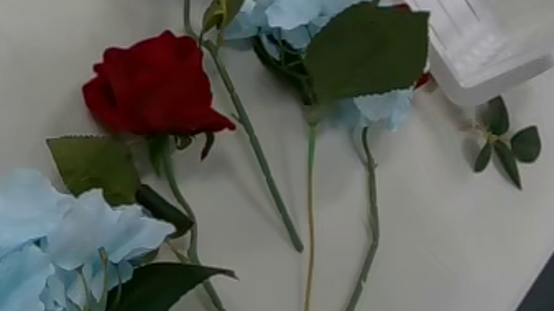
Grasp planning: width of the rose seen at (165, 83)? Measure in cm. That'd be about 7.8 cm.
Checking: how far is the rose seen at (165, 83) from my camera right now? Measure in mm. 399 mm or so.
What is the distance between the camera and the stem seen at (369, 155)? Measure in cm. Looks like 57.5 cm.
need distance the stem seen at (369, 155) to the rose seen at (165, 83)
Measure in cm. Estimated: 24.7 cm.
